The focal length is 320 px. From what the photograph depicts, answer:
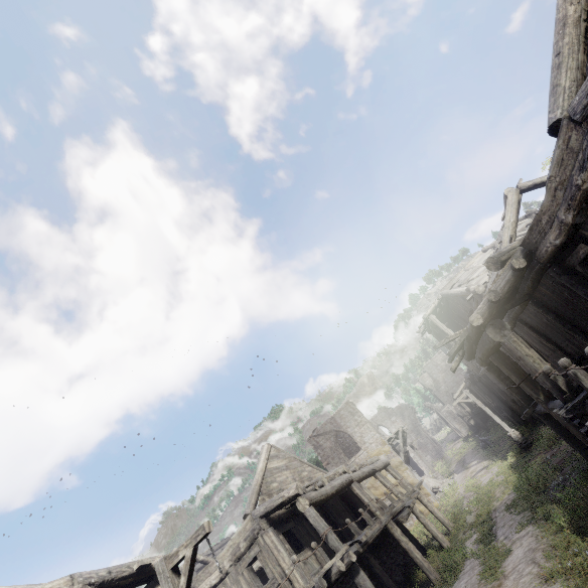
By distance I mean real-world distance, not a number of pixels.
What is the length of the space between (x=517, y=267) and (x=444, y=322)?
83.9ft

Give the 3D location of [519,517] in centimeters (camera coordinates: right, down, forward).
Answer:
(787, 786, 1132)

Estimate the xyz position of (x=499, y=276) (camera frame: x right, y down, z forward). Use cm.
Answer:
(558, -45, 900)

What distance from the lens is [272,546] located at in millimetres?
11741

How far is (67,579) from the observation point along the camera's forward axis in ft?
22.2

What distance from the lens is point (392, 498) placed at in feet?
55.1

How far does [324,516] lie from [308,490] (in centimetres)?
338

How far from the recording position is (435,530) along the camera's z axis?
16707 mm

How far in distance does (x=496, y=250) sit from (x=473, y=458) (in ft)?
81.8

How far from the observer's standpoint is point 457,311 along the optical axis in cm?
2726

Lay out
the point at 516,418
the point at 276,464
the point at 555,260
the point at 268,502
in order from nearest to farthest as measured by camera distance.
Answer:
the point at 555,260
the point at 268,502
the point at 276,464
the point at 516,418

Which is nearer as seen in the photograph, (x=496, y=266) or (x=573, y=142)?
(x=573, y=142)

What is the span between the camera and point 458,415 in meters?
45.2

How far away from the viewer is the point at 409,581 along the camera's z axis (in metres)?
14.9

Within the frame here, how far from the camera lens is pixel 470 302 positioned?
76.0 ft

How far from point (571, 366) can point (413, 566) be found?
16720 mm

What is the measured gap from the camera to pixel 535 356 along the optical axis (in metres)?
7.91

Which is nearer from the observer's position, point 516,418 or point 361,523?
point 361,523

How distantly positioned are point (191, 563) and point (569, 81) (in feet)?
34.9

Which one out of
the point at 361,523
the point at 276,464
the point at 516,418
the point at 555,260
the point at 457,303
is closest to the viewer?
the point at 555,260

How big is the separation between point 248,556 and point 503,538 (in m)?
9.15

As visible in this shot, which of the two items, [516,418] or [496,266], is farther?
[516,418]

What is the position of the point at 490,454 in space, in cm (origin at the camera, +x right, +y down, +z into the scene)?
(1683, 1387, 2780)
